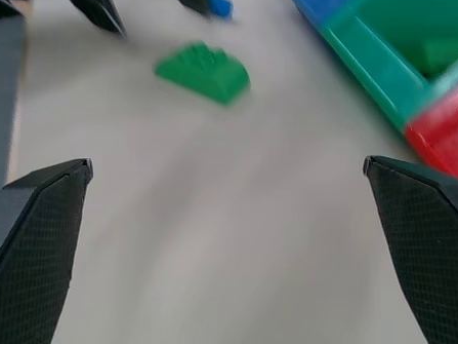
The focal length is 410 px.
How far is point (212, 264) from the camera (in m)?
0.176
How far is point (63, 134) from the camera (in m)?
0.234
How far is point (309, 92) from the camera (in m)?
0.281
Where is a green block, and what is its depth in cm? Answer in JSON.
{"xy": [202, 69], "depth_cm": 26.8}
